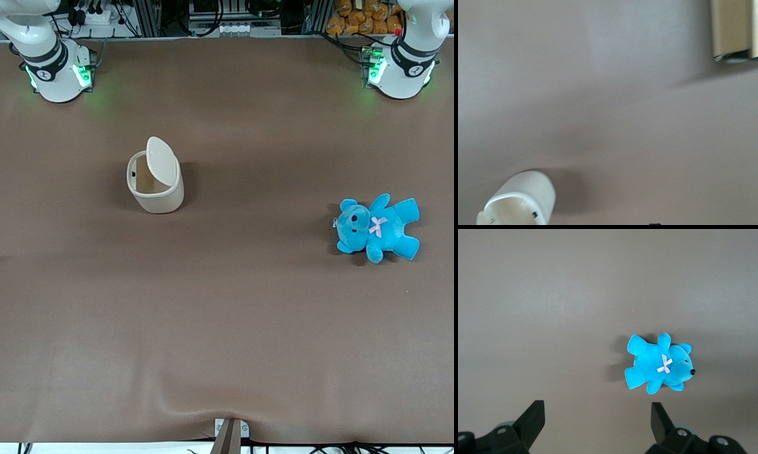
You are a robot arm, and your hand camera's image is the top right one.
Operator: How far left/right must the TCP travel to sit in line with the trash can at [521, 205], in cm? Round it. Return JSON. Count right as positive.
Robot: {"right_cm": -17}
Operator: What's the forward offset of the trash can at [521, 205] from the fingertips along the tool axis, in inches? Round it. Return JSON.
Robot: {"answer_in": 15}
